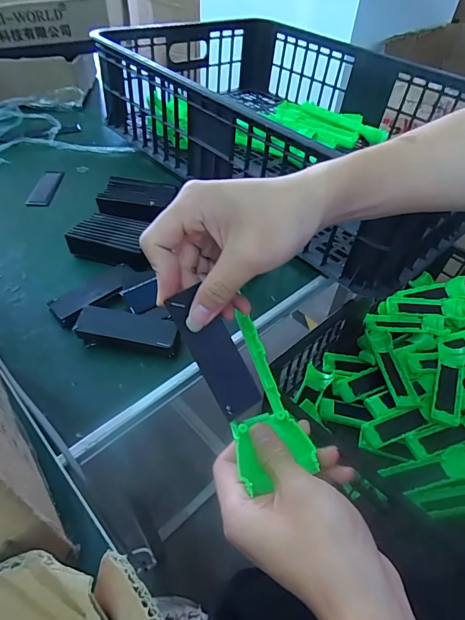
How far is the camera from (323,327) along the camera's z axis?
67.9cm

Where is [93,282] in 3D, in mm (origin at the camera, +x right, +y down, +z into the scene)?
(-151, -30, 413)

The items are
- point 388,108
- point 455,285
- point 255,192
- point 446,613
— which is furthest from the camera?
point 455,285

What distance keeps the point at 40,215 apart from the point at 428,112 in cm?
64.6

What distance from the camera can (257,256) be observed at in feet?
0.743

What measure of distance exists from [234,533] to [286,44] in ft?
2.903

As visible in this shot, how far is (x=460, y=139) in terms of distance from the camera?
0.899 feet

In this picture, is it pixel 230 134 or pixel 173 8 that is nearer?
pixel 230 134

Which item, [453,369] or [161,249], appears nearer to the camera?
[161,249]

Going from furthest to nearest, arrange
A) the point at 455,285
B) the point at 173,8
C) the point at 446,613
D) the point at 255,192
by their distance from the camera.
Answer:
1. the point at 173,8
2. the point at 455,285
3. the point at 446,613
4. the point at 255,192

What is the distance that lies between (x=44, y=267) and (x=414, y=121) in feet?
2.144

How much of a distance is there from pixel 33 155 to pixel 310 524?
2.158 feet

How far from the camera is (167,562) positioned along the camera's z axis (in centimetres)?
84.8

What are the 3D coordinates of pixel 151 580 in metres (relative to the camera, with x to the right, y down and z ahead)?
(-0.175, 0.586, 0.819)

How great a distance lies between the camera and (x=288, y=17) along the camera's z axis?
1438 mm

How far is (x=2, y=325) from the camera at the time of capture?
1.220ft

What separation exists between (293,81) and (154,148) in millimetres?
406

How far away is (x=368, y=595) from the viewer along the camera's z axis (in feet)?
0.598

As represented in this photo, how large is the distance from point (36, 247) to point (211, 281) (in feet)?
1.053

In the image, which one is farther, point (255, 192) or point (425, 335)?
point (425, 335)

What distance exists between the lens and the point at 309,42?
0.739 m

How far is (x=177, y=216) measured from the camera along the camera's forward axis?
0.746 ft

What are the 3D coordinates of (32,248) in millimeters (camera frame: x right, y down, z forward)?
(-241, -74, 456)
